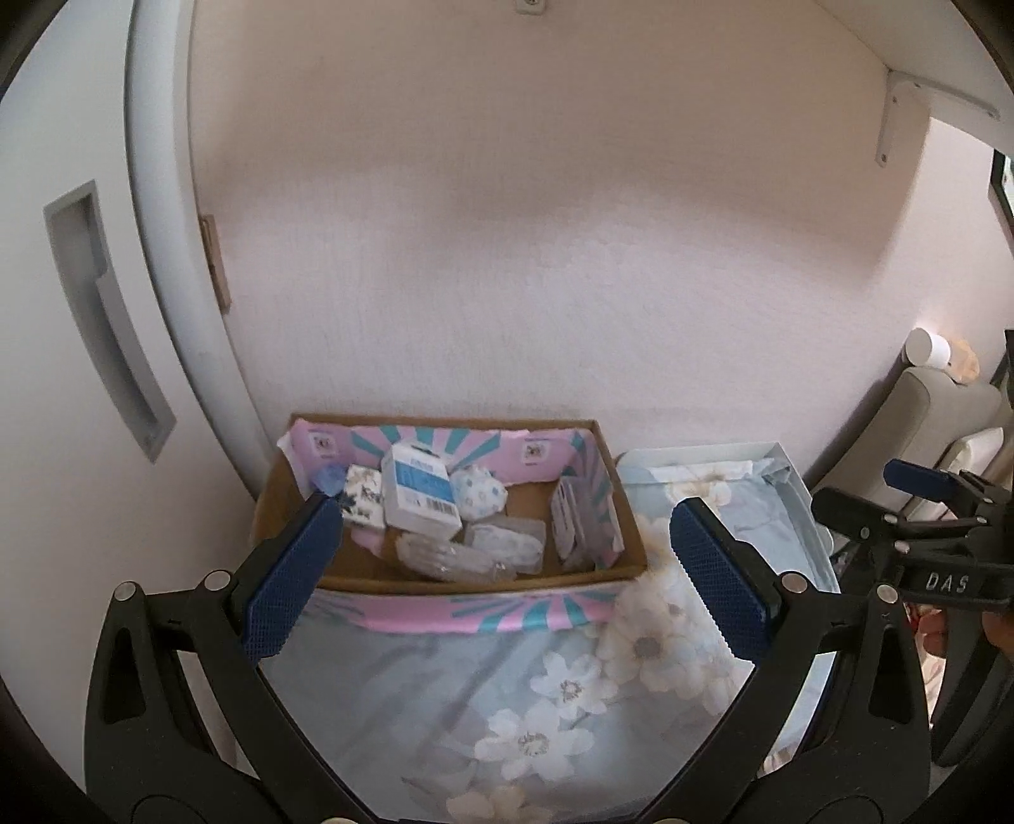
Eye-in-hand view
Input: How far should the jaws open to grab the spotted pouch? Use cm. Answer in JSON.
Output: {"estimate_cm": 5.2}
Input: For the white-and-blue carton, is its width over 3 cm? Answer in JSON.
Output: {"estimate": true}
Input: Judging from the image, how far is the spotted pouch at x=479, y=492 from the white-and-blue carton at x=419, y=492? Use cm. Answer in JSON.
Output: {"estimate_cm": 6.3}
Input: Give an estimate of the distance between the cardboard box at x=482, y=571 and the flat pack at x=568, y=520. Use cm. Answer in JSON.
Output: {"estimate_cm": 10.4}
